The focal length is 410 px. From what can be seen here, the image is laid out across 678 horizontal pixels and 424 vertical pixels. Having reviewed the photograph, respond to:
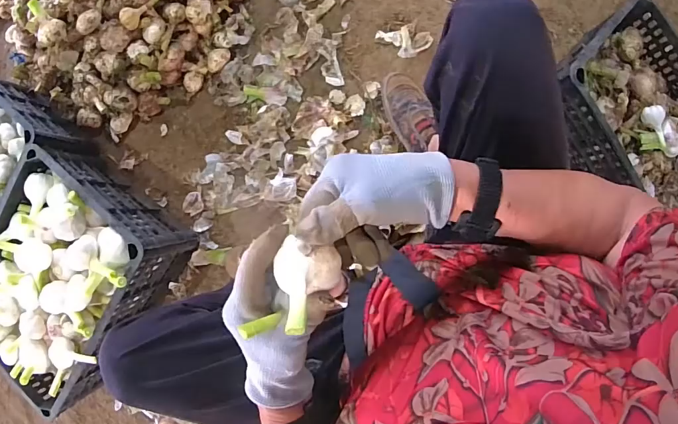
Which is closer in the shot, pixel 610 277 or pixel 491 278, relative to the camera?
pixel 610 277

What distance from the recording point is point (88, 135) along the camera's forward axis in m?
0.736

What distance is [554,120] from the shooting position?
1.082 feet

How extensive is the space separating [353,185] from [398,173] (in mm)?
34

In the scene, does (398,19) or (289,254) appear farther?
(398,19)

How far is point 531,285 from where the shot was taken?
0.285 m

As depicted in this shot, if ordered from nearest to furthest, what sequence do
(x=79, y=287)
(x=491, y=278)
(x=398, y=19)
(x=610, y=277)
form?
(x=610, y=277) → (x=491, y=278) → (x=79, y=287) → (x=398, y=19)

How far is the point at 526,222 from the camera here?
0.302 m

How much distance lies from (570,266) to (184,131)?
0.694 m

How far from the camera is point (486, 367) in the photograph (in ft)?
0.793

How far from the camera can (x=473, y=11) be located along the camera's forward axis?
0.316m

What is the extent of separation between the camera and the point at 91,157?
27.34 inches

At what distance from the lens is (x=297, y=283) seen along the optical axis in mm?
293

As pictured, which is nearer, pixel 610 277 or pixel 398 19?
pixel 610 277

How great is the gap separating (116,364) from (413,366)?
0.986ft

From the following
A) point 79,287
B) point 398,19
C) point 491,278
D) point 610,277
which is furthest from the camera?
point 398,19

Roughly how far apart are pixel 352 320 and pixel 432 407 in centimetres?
21.1

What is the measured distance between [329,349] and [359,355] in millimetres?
45

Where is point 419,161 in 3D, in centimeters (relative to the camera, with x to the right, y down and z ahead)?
(5.9, -3.5, 29.0)

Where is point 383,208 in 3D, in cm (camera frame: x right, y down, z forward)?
(3.1, -0.2, 28.8)

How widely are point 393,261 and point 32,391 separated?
2.198 feet

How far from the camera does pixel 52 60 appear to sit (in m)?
0.648

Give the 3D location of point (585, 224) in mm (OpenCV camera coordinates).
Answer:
(204, 16, 290)
